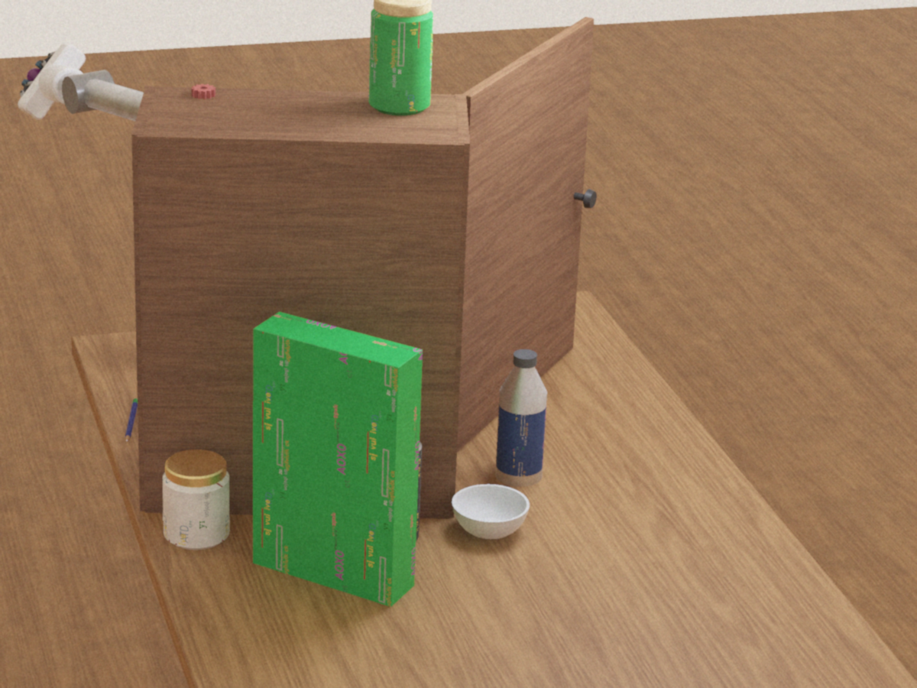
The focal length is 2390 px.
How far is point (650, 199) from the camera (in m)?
6.547
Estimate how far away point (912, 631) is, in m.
4.574
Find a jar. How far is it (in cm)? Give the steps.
Position in the image: (196, 499)
Edges: (196, 449), (196, 549)
Size in pixels = 549 − 449 = 100 px
Physical size ≈ 12.1 cm
Distance = focal length × physical size / size in pixels = 2390 × 12.1 / 100 = 289.2 cm
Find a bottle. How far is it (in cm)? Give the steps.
Position in the image: (521, 423)
Edges: (518, 486), (525, 349)
Size in pixels = √((525 − 518)² + (486 − 349)²) = 137 px
Physical size ≈ 18.3 cm
Distance = focal length × physical size / size in pixels = 2390 × 18.3 / 137 = 319.2 cm
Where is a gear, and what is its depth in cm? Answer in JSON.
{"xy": [203, 91], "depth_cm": 289.9}
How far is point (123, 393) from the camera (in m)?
3.290
